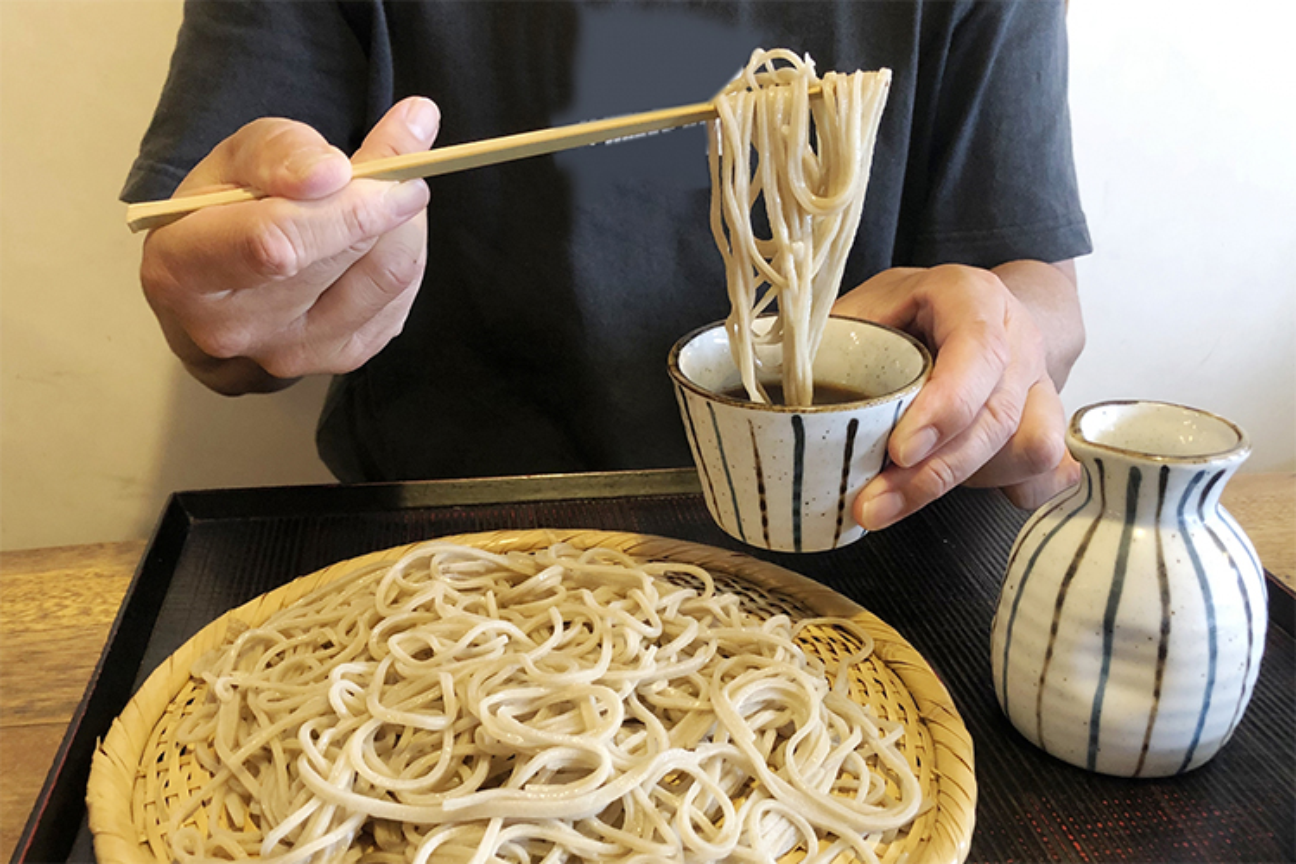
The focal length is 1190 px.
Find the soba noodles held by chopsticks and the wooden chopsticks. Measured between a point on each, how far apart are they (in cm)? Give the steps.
Soba noodles held by chopsticks: pixel (794, 203), depth ≈ 40.1 cm
Wooden chopsticks: pixel (448, 159), depth ≈ 35.8 cm
Difference in the image plane ≈ 10.9 cm
Depth difference = 40.1 - 35.8 = 4.3 cm
Straight-line distance = sqrt(difference in the image plane^2 + depth difference^2) = sqrt(10.9^2 + 4.3^2) = 11.7 cm
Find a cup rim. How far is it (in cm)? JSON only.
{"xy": [799, 410], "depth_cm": 36.4}
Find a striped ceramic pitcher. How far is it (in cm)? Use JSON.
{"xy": [1134, 598], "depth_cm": 35.4}
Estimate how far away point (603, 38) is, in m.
0.554
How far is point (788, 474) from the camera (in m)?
0.381
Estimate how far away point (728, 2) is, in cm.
55.2
